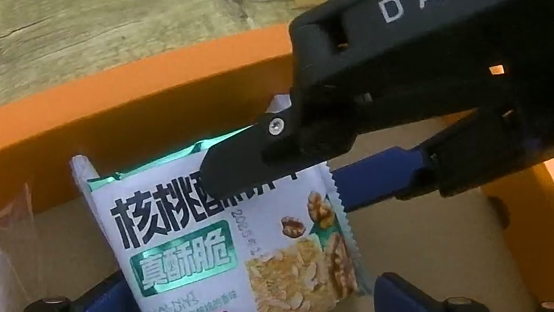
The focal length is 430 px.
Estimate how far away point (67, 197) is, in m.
0.160
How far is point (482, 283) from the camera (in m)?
0.211
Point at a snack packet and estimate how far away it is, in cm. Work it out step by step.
Pixel: (222, 279)
Opposite edges: (125, 276), (333, 181)
Apparent span = sqrt((333 - 125)^2 + (276 - 181)^2) = 229 px
Physical span: about 7.8 cm
Distance = focal length * physical span / apparent span = 430 * 7.8 / 229 = 14.6 cm
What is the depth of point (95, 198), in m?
0.127
